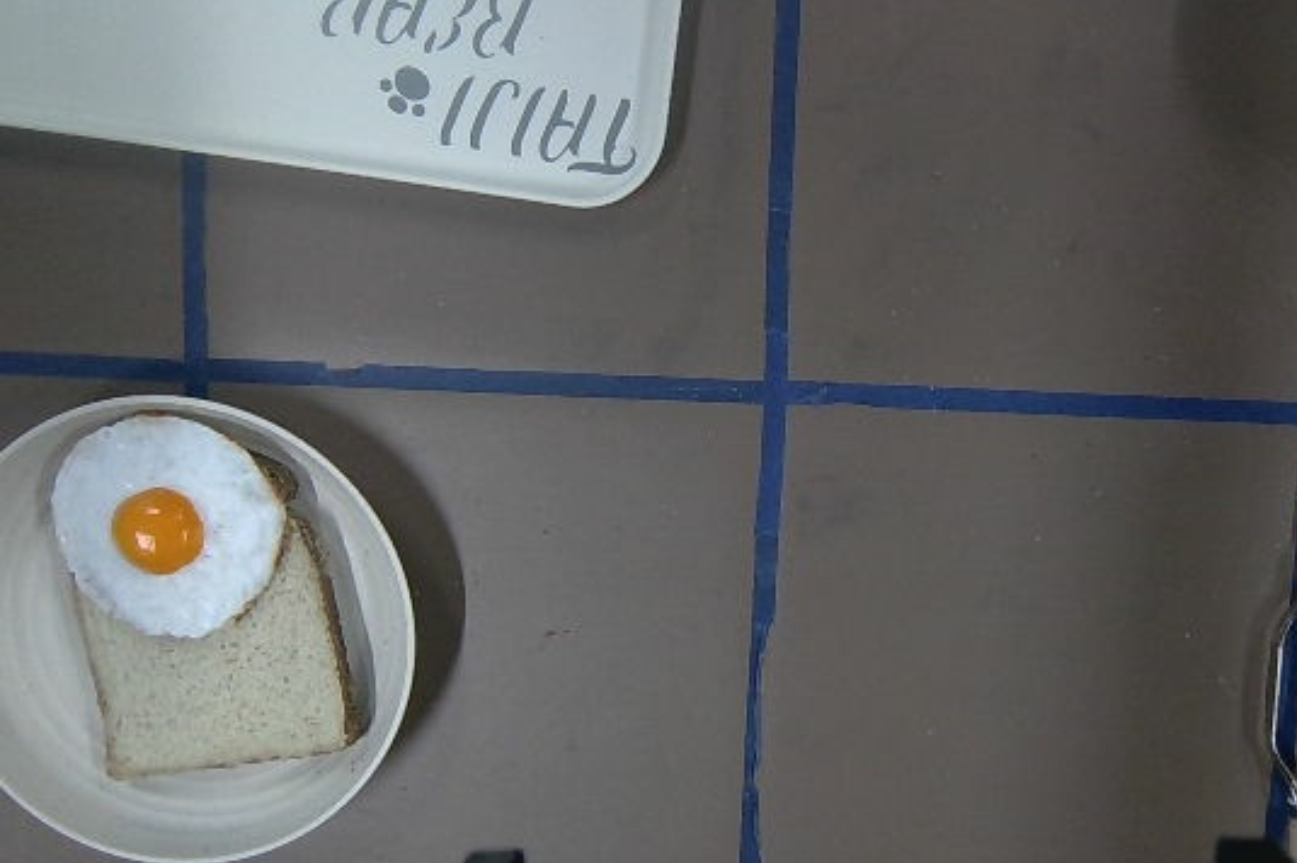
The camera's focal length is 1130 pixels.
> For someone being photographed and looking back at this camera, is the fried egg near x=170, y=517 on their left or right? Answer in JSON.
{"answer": "right"}
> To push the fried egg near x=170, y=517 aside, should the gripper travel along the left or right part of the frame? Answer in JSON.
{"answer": "left"}
